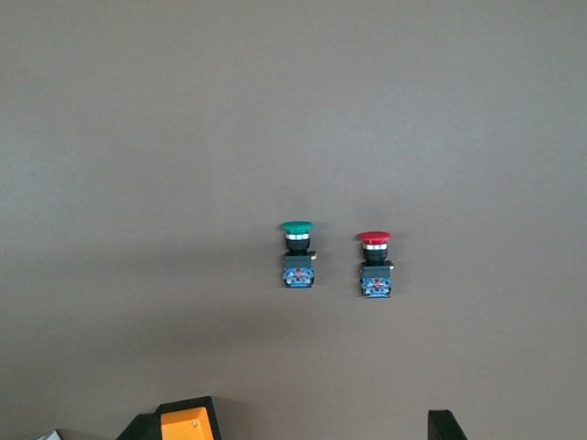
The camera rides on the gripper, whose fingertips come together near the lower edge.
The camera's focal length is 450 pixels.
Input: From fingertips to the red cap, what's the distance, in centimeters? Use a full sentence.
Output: From the end effector fingertips to the red cap it is 38.9 centimetres.
